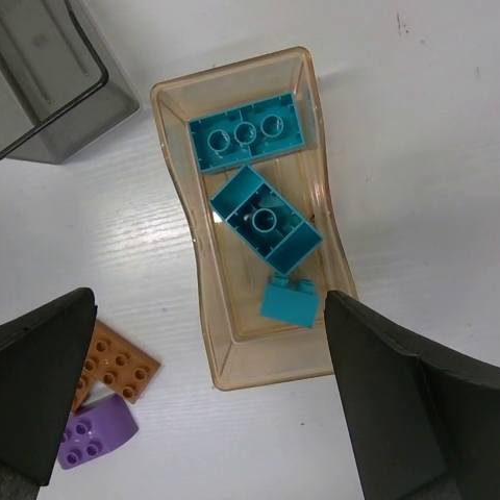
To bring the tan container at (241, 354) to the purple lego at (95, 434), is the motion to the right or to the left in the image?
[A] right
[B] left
[B] left
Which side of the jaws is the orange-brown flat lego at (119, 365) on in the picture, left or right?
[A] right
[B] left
[B] left
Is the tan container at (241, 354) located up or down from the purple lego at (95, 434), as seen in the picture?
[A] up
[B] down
[A] up
